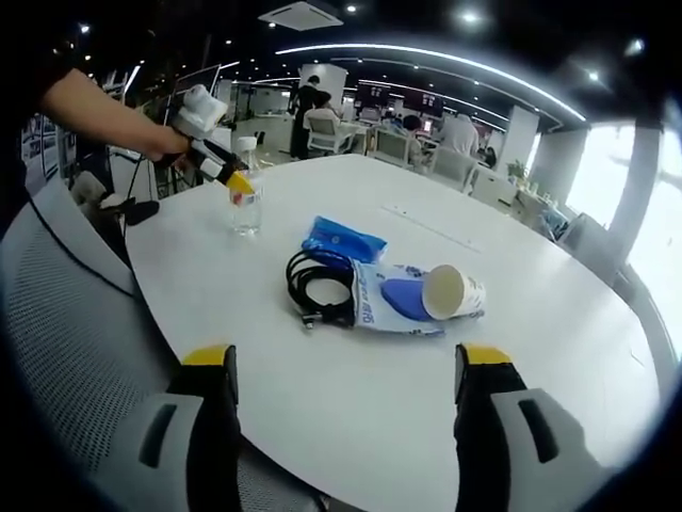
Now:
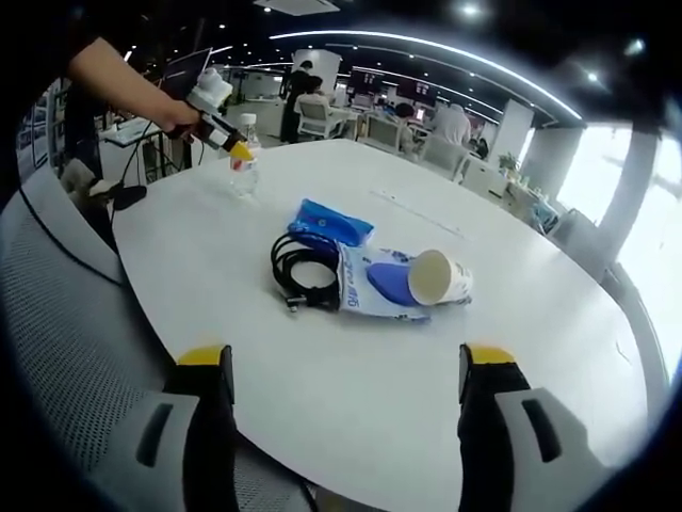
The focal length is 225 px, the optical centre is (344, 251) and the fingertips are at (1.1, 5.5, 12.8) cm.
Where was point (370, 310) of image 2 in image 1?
[384, 326]
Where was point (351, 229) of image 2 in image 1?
[364, 246]
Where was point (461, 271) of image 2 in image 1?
[473, 285]
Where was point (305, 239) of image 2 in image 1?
[319, 256]
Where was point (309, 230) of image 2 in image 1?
[323, 248]
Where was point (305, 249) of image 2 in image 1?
[319, 266]
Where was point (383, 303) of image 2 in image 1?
[397, 318]
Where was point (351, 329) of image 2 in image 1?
[365, 345]
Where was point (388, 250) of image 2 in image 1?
[401, 265]
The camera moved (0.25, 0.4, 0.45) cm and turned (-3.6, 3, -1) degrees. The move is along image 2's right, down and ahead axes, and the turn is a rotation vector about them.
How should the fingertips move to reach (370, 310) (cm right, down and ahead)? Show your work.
In image 1: (384, 326)
Lens distortion: small
With the camera's turn undone = (384, 326) rotated by (3.6, -3, 1) degrees = (370, 311)
Shift in y = 311 - 310 = 1 px, too small to triangulate
Depth ≈ 26.0 cm
Right of the camera ≈ 3.0 cm
Down from the camera ≈ 7.1 cm
From the fingertips = (right, down, depth) - fingertips = (3.0, 7.1, 26.0) - (1.1, 5.5, 12.8) = (1.9, 1.6, 13.2) cm
Between the fingers? no
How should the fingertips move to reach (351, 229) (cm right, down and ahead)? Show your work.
In image 1: (364, 246)
Lens distortion: small
With the camera's turn undone = (364, 246) rotated by (3.6, -3, 1) degrees = (352, 232)
Shift in y = 232 - 229 = 3 px, too small to triangulate
Depth ≈ 37.4 cm
Right of the camera = (x - centre x) × depth / focal length = (351 - 344) × 37.4 / 225 = 1.2 cm
Down from the camera = (y - centre y) × depth / focal length = (229 - 251) × 37.4 / 225 = -3.7 cm
From the fingertips = (right, down, depth) - fingertips = (1.2, -3.7, 37.4) - (1.1, 5.5, 12.8) = (0.1, -9.2, 24.6) cm
Between the fingers? no
